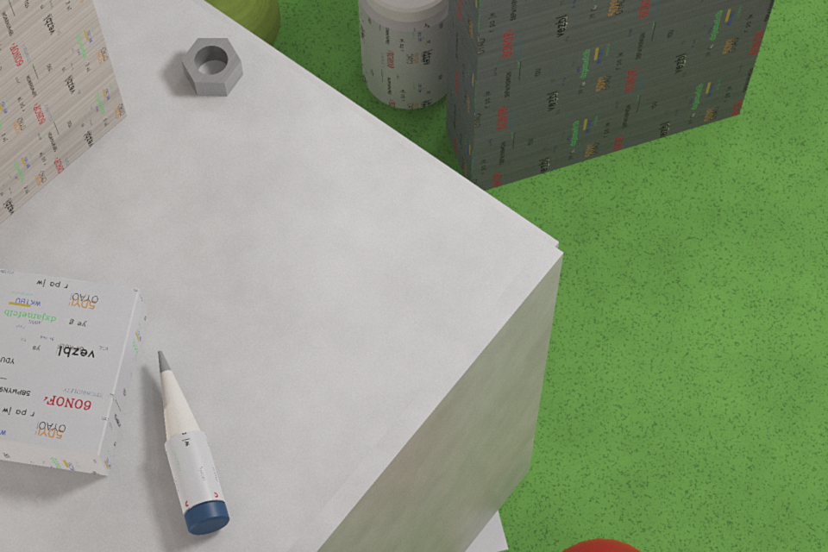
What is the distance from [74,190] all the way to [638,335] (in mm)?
450

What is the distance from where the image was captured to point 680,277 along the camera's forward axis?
1218 mm

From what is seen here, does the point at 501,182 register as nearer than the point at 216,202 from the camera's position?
No

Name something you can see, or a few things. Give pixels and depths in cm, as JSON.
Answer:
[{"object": "marker", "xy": [191, 461], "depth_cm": 80.8}]

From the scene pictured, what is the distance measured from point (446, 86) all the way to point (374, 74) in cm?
5.3

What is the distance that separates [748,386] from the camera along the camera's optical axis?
118.4 centimetres

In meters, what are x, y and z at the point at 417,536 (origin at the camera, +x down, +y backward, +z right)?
(0.141, -0.983, 0.002)

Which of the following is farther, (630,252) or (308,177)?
(630,252)

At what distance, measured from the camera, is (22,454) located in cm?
81.6

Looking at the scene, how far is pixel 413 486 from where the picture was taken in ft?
2.944

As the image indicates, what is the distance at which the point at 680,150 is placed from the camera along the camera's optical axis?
125.8 cm

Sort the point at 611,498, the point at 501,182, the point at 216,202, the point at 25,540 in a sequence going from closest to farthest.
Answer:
the point at 25,540 → the point at 216,202 → the point at 611,498 → the point at 501,182

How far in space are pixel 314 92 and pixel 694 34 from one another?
1.090 feet

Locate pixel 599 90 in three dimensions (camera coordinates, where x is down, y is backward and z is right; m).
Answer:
(-0.119, -1.171, 0.119)

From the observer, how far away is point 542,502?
115.2 centimetres

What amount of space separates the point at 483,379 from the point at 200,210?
0.524ft

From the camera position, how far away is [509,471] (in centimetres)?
110.1

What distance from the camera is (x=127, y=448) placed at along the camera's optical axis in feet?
2.725
